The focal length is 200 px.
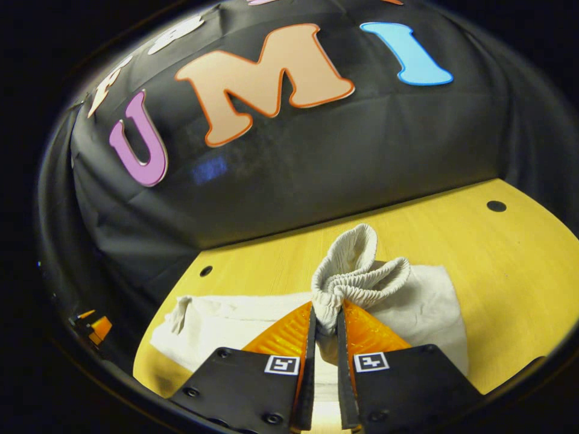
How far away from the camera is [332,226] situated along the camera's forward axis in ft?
1.724

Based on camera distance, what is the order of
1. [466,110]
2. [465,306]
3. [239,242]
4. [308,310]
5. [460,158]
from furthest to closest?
1. [239,242]
2. [460,158]
3. [466,110]
4. [465,306]
5. [308,310]

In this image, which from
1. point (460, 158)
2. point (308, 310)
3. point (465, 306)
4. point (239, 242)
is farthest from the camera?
point (239, 242)

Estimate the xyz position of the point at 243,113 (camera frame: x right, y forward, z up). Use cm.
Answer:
(-10.9, 35.6, 25.1)

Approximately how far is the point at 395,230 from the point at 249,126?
1.400 feet

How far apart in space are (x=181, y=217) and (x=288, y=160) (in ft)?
1.255

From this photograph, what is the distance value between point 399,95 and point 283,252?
20.52 inches

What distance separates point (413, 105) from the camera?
0.304 meters

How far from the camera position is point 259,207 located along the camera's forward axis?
0.516 meters

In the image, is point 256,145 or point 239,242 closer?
point 256,145

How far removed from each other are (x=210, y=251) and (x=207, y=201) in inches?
10.98

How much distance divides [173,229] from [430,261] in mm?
710

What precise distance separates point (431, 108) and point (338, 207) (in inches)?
15.28

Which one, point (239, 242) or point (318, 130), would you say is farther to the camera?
point (239, 242)

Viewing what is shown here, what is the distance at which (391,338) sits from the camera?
7.5cm

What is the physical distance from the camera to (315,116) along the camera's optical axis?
13.90 inches

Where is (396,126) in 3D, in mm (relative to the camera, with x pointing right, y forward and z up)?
(229, 344, 234)

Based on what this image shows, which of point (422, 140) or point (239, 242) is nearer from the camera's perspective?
point (422, 140)

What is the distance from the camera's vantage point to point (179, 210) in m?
0.524

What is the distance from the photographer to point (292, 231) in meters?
0.587

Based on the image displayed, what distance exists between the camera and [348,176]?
43.7 centimetres

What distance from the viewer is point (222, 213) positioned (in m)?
0.532

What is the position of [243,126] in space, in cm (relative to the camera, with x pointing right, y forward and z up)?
(-10.8, 37.5, 22.0)
